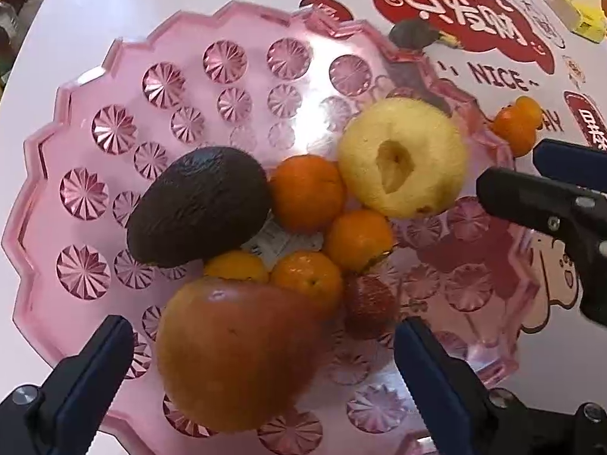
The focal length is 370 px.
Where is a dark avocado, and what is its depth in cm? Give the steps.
Position in the image: (209, 202)
Edges: (128, 221), (268, 188)
Apparent size = √((268 - 128)² + (221 - 188)²) = 144 px
Physical size ≈ 7.4 cm
Depth = focal length × physical size / apparent size = 370 × 7.4 / 144 = 19.0 cm
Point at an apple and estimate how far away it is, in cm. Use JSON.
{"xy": [402, 153], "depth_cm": 17.0}
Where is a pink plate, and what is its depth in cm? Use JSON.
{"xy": [273, 83], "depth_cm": 23.5}
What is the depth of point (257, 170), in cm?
19.5
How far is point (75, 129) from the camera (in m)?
0.179
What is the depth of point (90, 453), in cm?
16.5
